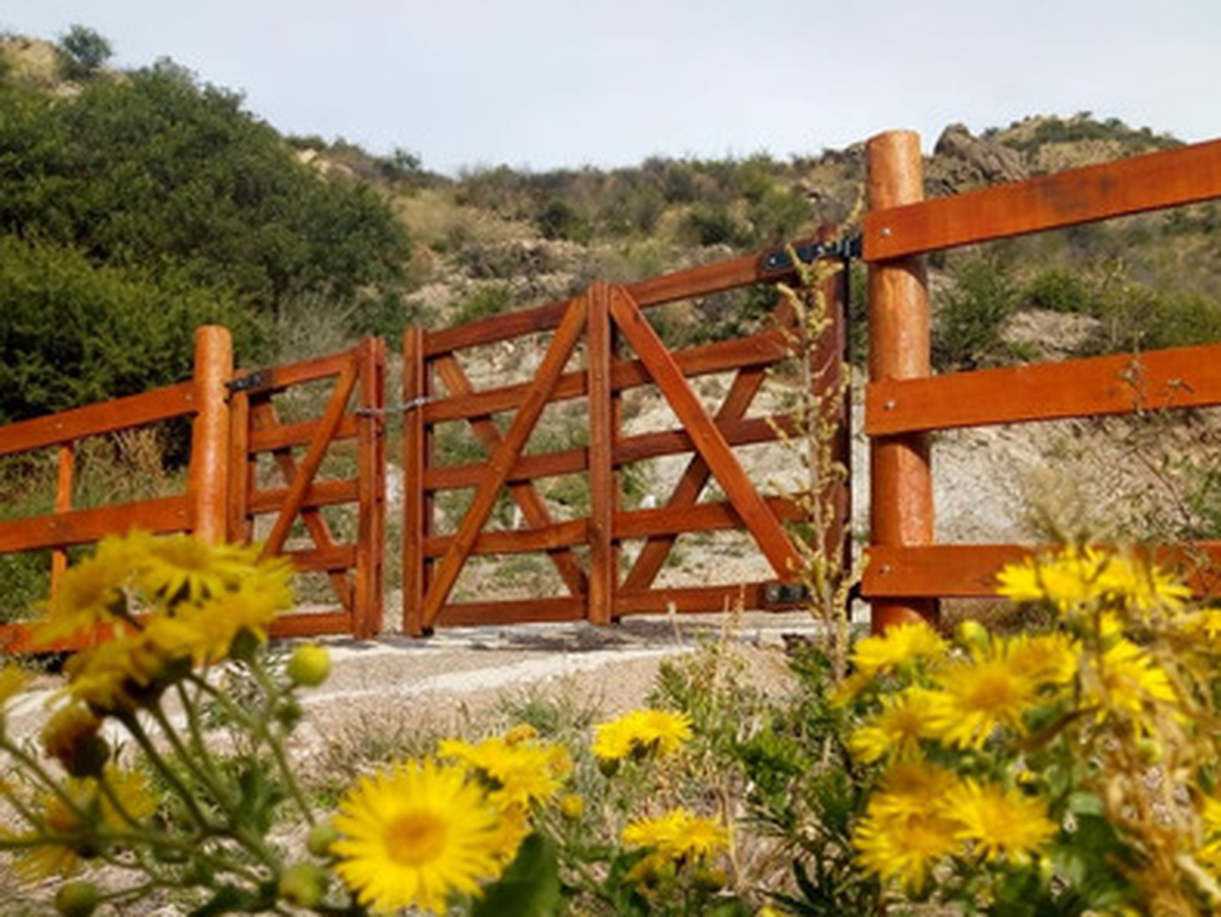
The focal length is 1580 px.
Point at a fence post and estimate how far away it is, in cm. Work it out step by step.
Pixel: (900, 360)
Opposite edges: (894, 131), (906, 621)
Apparent size = √((906 - 894)² + (621 - 131)²) = 490 px
Real size ≈ 138.6 cm
Distance = focal length × real size / apparent size = 1580 × 138.6 / 490 = 446.9 cm
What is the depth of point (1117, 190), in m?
4.108
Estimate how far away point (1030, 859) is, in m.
2.038
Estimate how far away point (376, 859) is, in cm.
193.0
